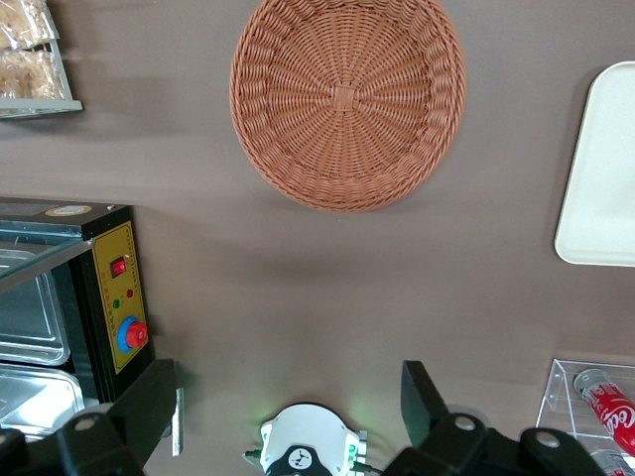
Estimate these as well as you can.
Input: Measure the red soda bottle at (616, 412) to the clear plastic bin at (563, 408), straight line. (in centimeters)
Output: 10.1
